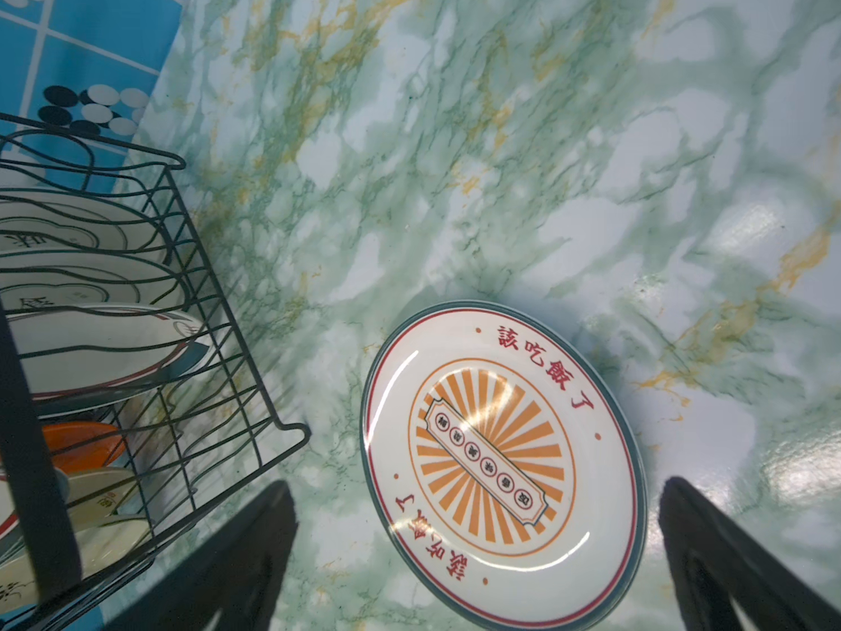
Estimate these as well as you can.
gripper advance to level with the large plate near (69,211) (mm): 247
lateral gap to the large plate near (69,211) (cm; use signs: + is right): -33.5
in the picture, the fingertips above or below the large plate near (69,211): below
